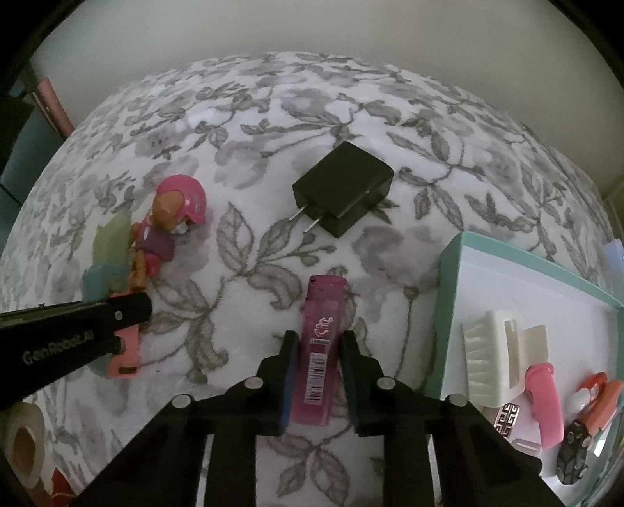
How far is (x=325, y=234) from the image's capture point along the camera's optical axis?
0.475 feet

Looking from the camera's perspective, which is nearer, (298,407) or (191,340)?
(298,407)

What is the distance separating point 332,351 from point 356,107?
219mm

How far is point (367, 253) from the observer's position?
140 millimetres

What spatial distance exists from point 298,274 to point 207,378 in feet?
0.262

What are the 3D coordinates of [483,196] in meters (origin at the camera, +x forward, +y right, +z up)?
(0.154, 0.136, 0.064)

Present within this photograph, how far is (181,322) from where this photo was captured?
0.126 meters

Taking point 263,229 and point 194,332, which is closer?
point 194,332

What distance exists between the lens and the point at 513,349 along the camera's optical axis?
0.090 metres

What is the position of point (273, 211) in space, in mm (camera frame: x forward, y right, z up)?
(152, -28, 41)

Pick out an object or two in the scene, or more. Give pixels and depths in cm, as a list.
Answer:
- pink lighter (319, 351): 11.1 cm

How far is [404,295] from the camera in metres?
0.130

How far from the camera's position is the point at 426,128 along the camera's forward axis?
176 millimetres

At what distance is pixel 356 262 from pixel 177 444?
0.124 meters

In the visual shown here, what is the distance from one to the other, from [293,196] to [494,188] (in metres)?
0.172

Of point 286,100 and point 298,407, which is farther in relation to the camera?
point 286,100

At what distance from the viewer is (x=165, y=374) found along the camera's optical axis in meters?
0.115

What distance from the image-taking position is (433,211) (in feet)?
0.492
